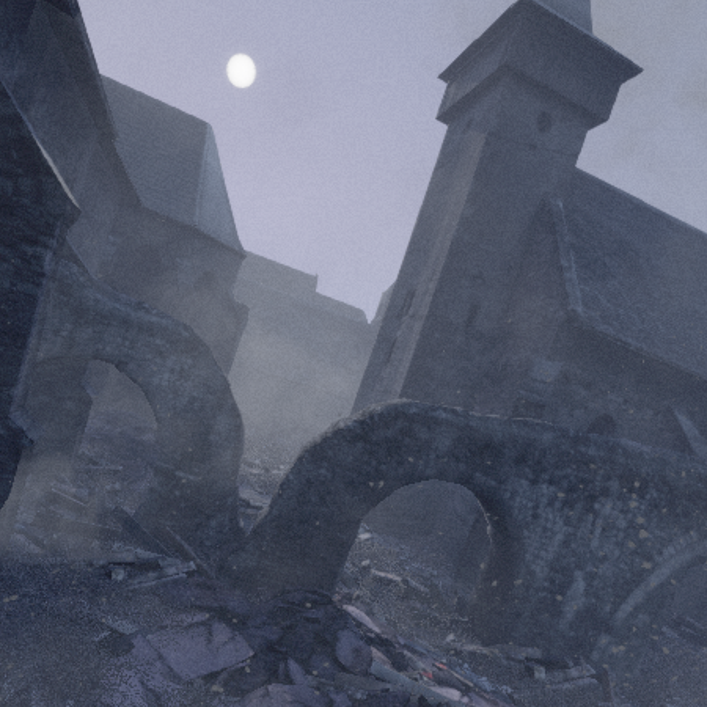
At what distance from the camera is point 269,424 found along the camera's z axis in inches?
1083

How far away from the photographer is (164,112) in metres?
20.4

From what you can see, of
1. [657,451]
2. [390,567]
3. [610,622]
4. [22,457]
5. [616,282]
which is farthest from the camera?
[616,282]

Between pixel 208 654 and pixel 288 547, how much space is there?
2.31m

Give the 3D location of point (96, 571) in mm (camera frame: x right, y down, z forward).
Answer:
(-3599, 3048, 6447)

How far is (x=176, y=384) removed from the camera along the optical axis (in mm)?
8465

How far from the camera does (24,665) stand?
4.42 m

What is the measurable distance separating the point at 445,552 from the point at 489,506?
6125 mm

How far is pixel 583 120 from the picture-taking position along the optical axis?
1652 centimetres

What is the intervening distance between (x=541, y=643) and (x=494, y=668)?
1321mm

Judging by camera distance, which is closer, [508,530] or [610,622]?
[508,530]

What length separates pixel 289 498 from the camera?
789 cm

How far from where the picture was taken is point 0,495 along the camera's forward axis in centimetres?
537

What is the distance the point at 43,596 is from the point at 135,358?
3939 millimetres

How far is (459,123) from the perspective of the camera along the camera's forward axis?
58.3 feet

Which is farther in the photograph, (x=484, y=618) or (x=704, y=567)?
(x=704, y=567)

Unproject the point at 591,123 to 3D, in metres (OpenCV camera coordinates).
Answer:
(7.09, -6.88, 16.83)

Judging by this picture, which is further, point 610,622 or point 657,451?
point 657,451

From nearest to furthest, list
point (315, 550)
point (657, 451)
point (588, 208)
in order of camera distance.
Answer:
point (315, 550) < point (657, 451) < point (588, 208)

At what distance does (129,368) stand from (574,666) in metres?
9.44

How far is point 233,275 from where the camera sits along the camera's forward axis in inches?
807

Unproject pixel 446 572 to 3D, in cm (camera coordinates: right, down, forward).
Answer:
(231, 559, 1260)

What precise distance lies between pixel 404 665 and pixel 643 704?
4919 millimetres
